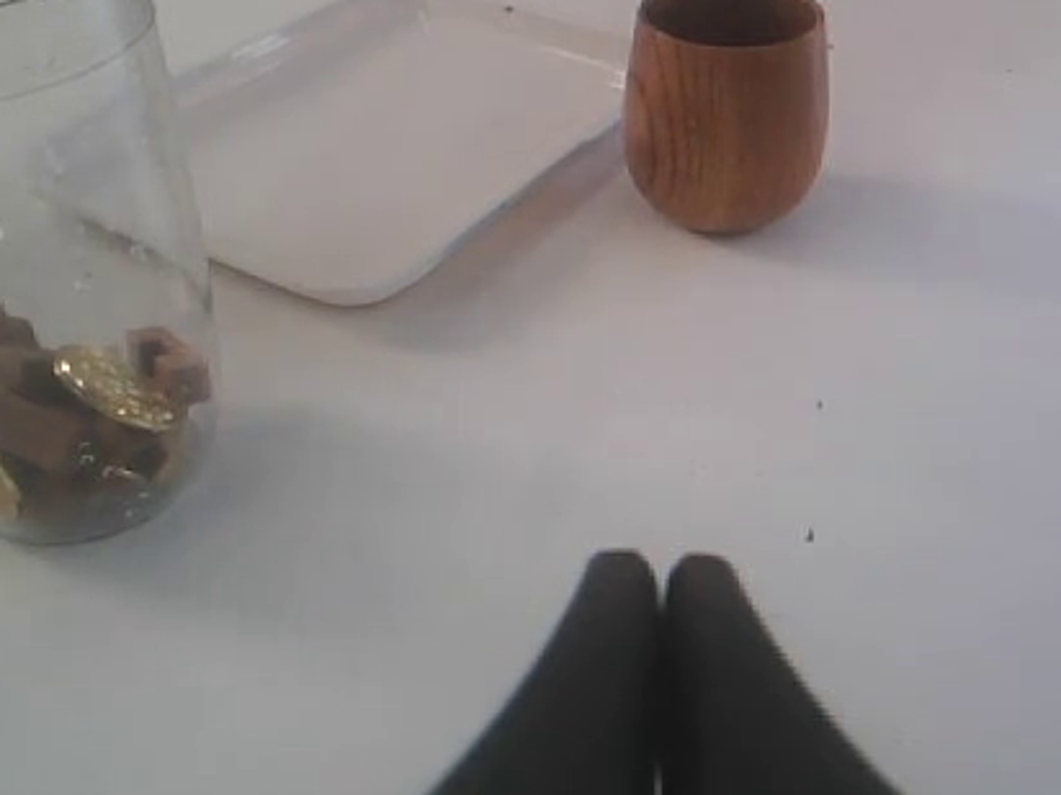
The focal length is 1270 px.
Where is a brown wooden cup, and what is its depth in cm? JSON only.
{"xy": [724, 101], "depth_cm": 43.4}
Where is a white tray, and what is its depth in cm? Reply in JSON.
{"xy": [379, 142], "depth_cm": 52.3}
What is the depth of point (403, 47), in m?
0.61
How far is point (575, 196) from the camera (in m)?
0.50
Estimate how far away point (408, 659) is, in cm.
31.0
